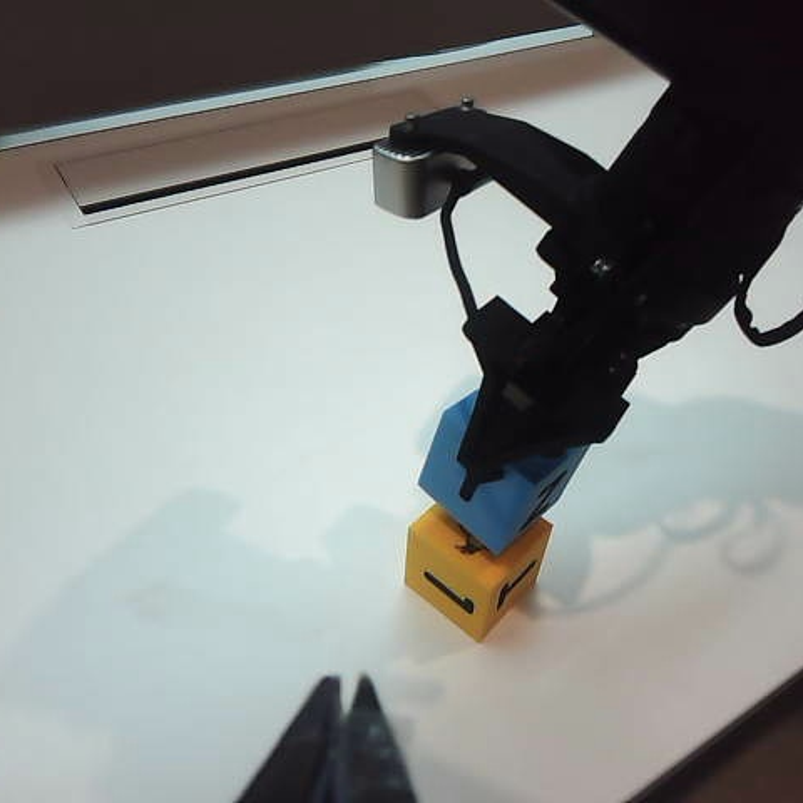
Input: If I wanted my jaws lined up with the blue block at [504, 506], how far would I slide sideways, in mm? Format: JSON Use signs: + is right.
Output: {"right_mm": 42}
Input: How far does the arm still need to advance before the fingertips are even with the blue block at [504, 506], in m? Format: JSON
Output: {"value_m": 0.192}
